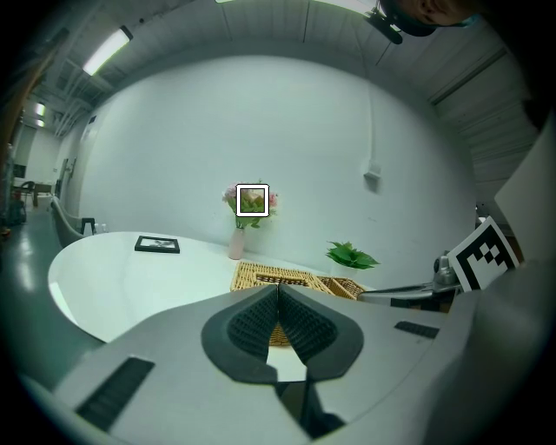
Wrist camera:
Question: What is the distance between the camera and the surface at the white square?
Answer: Roughly 48.3 cm.

